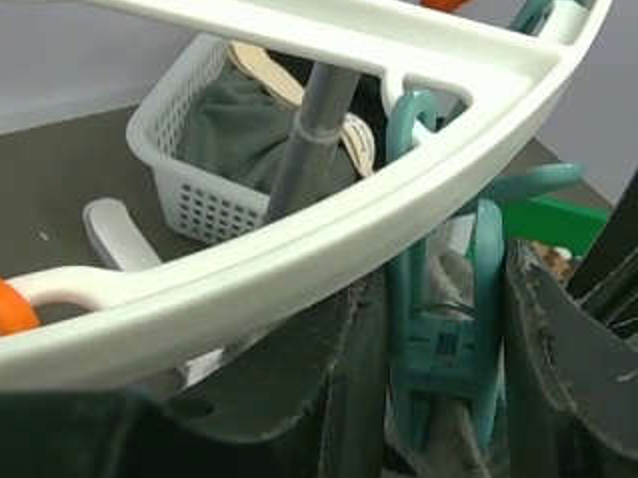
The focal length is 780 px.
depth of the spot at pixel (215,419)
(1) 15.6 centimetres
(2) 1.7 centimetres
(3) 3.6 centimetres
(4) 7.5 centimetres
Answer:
4
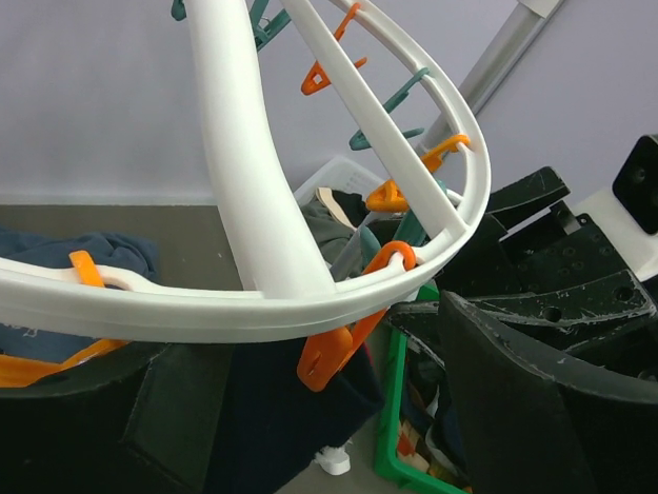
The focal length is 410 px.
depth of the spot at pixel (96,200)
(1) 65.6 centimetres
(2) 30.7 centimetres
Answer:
1
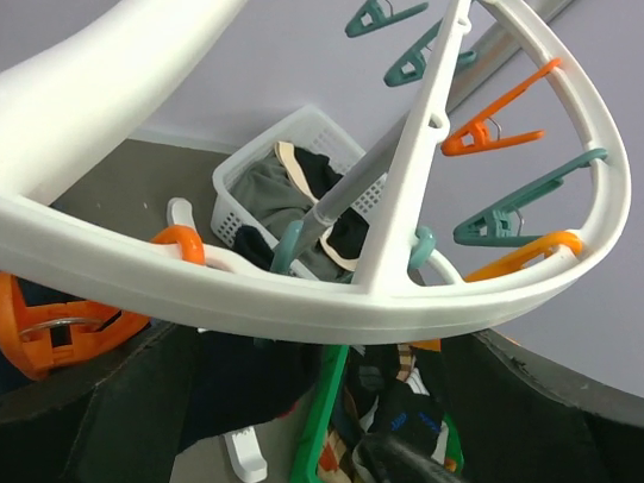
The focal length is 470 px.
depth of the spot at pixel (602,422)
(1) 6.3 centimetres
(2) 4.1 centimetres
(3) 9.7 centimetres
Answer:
1
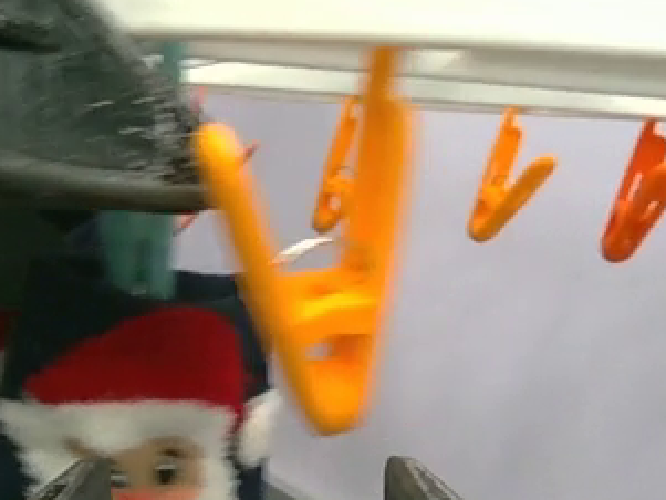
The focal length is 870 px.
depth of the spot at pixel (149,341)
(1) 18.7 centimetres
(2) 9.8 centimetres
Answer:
1
